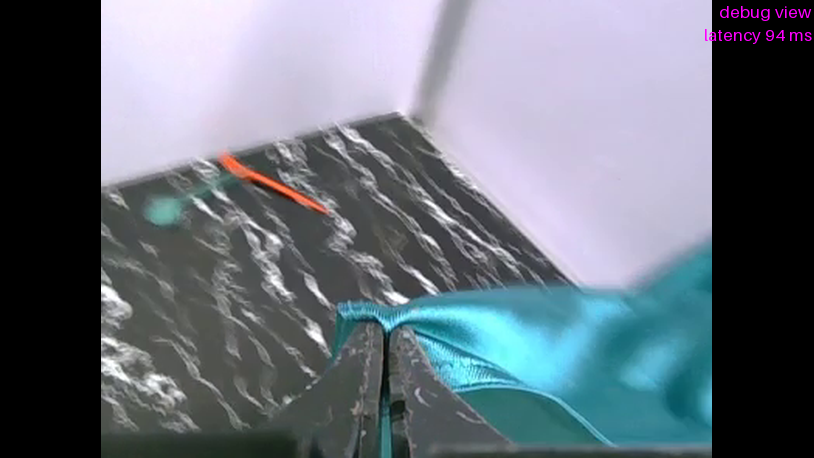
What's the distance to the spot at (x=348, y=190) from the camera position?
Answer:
Depth: 93.1 centimeters.
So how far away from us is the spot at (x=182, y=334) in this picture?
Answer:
It's 69.6 centimeters away.
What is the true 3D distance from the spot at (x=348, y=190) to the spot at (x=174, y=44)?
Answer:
Estimated: 31.6 centimeters.
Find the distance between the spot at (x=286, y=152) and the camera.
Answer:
It's roughly 96.0 centimeters from the lens.
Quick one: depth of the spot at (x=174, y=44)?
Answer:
The depth is 74.8 centimeters.
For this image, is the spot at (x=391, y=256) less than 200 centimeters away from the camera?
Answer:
Yes
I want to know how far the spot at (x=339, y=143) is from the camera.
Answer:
The spot at (x=339, y=143) sits about 100.5 centimeters away.
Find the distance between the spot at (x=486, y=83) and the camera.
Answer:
Approximately 99.9 centimeters.
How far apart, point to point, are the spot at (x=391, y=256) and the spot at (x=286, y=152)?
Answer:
Roughly 25.5 centimeters.
